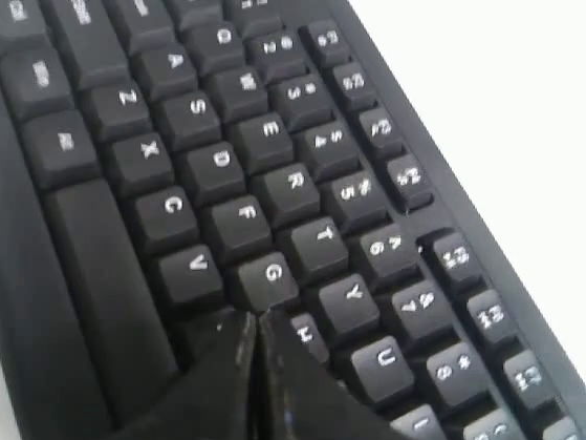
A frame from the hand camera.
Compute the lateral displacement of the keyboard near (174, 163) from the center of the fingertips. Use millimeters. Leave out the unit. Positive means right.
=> -23
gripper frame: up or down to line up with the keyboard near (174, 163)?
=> up
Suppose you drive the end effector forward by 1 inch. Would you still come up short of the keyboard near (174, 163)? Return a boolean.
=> true
